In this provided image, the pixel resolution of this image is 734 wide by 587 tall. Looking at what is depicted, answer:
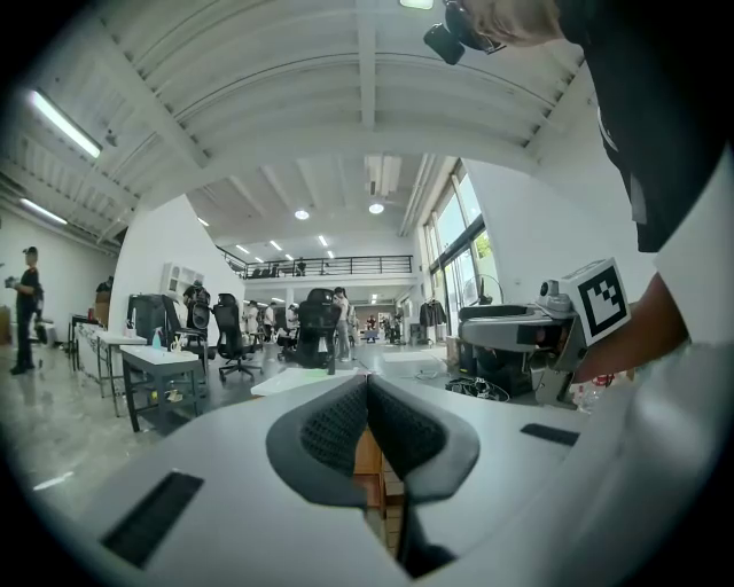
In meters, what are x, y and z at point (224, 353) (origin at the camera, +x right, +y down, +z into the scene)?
(-1.920, 0.838, 1.900)

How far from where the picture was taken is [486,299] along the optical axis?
2.491 meters

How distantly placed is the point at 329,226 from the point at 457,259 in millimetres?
5670

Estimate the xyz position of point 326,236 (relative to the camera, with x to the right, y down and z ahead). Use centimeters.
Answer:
(-189.0, -265.7, 797.7)

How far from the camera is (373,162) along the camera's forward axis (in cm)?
458.8

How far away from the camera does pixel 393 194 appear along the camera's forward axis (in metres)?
6.177

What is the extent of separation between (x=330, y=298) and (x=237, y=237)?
8382 mm

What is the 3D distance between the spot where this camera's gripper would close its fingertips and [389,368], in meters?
3.229

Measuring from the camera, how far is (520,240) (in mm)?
1950

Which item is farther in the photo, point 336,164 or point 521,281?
point 336,164

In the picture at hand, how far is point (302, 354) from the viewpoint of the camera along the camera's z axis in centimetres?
169.6

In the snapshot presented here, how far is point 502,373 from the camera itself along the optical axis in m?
1.458

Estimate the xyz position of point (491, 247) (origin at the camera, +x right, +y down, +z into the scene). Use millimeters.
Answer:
(2204, -794, 2612)

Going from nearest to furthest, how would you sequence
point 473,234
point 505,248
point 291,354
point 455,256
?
point 291,354
point 505,248
point 473,234
point 455,256

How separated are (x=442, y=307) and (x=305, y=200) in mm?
6874

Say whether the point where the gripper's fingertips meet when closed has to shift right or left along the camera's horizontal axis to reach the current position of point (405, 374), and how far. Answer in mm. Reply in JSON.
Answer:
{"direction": "right", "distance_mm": 630}

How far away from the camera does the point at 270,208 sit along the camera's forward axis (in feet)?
22.332

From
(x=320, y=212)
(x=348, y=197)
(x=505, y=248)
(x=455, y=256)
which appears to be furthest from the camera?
(x=320, y=212)

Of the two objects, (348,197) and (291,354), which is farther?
(348,197)

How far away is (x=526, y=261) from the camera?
1.872m

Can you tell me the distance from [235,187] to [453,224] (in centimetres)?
795.0

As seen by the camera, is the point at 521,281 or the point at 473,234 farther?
the point at 473,234

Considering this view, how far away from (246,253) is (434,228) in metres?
9.070

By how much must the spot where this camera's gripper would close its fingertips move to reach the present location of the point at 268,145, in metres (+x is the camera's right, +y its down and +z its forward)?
(-1.005, -1.573, 1.218)

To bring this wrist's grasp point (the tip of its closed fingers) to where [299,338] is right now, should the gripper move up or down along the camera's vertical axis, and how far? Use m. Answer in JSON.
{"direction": "down", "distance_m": 0.445}

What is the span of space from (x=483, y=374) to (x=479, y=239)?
3.013m

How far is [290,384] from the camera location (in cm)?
78.1
